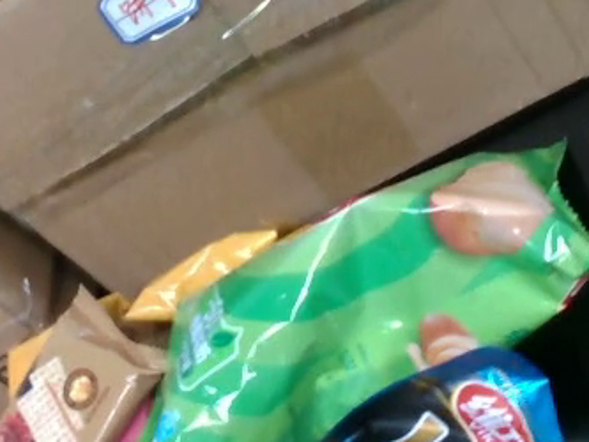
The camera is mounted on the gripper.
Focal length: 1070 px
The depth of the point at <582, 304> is 39.5 centimeters.
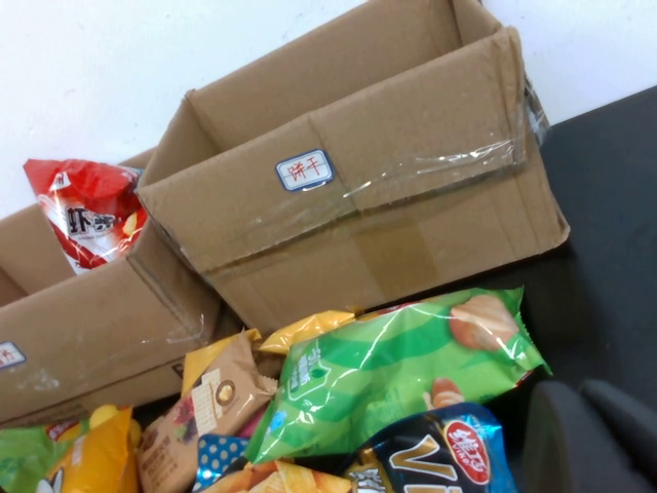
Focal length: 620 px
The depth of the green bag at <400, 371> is 38.3 centimeters.
